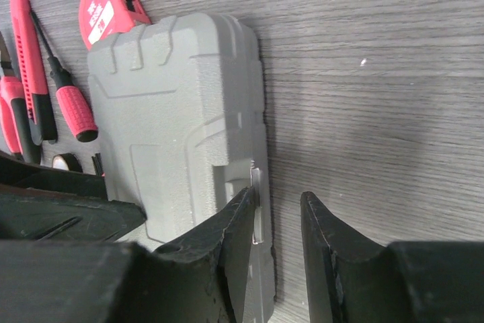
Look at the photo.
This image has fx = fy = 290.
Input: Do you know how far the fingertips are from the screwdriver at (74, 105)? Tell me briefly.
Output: The distance separating the screwdriver at (74, 105) from the fingertips is 0.24 meters.
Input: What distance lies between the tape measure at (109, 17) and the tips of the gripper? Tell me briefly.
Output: Measured from the fingertips, the tape measure at (109, 17) is 0.19 meters away.
